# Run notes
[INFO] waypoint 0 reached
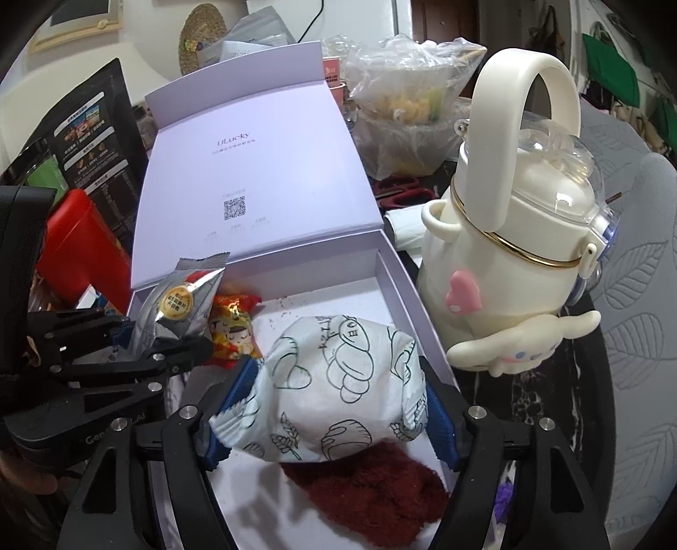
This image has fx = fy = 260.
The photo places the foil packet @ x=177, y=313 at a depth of 13.4 cm.
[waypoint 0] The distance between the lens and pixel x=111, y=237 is 21.0 cm.
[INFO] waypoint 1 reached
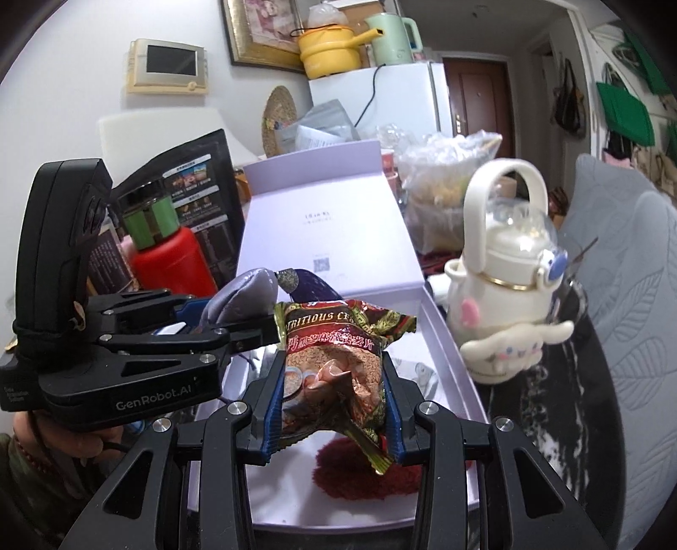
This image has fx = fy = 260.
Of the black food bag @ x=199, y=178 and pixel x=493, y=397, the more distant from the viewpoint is the black food bag @ x=199, y=178.
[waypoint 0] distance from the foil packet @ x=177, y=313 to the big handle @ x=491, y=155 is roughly 16.9 cm
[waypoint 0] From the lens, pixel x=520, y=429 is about 6.1 cm away.
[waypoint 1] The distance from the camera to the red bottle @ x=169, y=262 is 27.4 cm.
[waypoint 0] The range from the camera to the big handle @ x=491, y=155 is 6.6 cm.
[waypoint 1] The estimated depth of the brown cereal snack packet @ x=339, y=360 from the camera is 9.4 cm.
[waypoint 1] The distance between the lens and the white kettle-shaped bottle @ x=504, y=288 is 15.5 cm.
